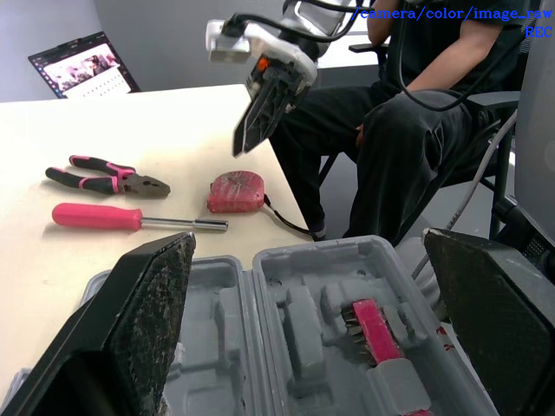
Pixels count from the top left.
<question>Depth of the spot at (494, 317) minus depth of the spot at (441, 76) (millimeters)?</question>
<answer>About -800mm</answer>
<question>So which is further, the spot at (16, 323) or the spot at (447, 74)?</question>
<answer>The spot at (447, 74)</answer>
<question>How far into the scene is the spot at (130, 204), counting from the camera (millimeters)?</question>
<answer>About 362mm</answer>
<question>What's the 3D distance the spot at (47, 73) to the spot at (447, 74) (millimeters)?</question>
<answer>About 986mm</answer>
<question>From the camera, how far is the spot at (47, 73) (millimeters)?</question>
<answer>About 813mm</answer>
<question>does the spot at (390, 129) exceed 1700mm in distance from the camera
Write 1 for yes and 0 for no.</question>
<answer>0</answer>
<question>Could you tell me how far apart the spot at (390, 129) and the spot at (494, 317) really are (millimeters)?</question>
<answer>About 698mm</answer>
